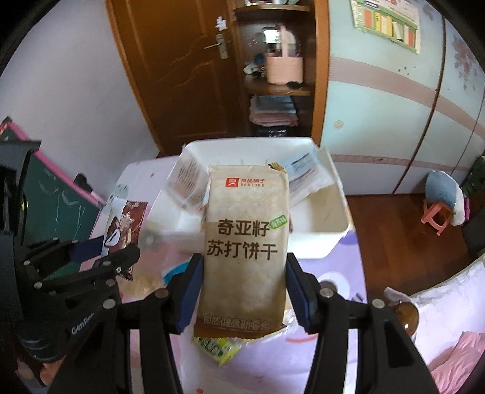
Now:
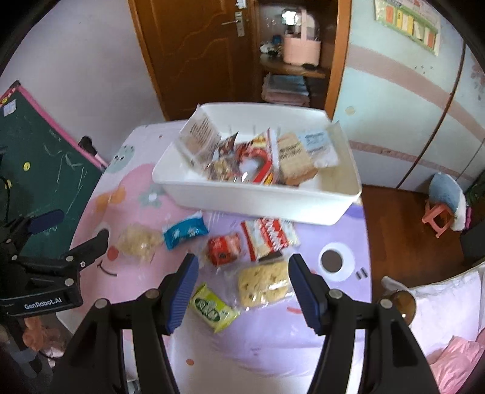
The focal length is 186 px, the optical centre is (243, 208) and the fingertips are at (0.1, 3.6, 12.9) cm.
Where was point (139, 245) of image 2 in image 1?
[141, 289]
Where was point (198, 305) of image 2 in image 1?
[201, 343]
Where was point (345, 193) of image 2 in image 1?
[334, 232]
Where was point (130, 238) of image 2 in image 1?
[132, 282]
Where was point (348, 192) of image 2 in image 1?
[337, 230]
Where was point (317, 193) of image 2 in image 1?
[309, 235]
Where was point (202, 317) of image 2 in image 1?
[207, 353]
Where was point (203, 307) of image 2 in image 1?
[207, 343]
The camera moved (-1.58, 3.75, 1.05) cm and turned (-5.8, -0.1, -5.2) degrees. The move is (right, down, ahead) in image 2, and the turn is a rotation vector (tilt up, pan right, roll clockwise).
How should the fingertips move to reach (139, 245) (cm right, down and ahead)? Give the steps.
Match in image 1: (141, 289)
Lens distortion: too large to triangulate
Depth: about 26.7 cm
Right of the camera: about -17.1 cm
Down from the camera: about 6.1 cm
Offset = (right, down, depth) - fingertips = (-17.1, 6.1, 26.7) - (0.1, 3.6, 12.9) = (-17.2, 2.5, 13.8) cm
Between the fingers? no
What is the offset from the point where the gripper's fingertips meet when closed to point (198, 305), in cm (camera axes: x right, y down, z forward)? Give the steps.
Match in image 1: (201, 343)
Lens distortion: too large to triangulate
Depth: about 23.4 cm
Right of the camera: about -6.5 cm
Down from the camera: about 13.9 cm
Offset = (right, down, depth) - fingertips = (-6.5, 13.9, 23.4) - (0.1, 3.6, 12.9) = (-6.6, 10.3, 10.5) cm
Between the fingers? no
